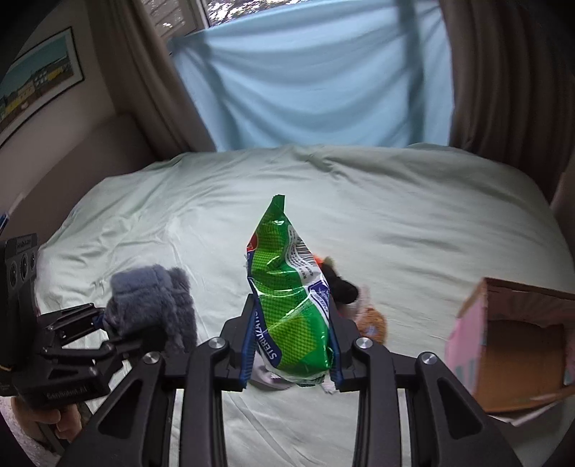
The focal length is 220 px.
Question: Depth check: which is nearer the camera, the point at (269,82) or the point at (372,322)?
Answer: The point at (372,322)

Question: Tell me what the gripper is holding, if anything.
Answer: It is holding a shiny, mostly green packet.

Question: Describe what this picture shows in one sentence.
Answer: A black gripper holds a shiny green packet above a bed with a pale green sheet, with a few small items and an open cardboard box on it and curtains behind.

Question: Length of the straight line joining the point at (372,322) and the point at (291,305)? Round it.
Answer: 8 inches

Question: I'd like to know the distance between the point at (207,317) and the point at (197,173). Round it.
Answer: 25 inches

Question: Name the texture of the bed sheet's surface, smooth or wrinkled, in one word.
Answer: Wrinkled

Question: Tell me if the point at (291,305) is beyond 8.5 inches from the camera.
Answer: No

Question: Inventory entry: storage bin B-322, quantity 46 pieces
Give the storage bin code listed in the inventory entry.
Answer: B-322

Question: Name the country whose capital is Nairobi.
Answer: Kenya

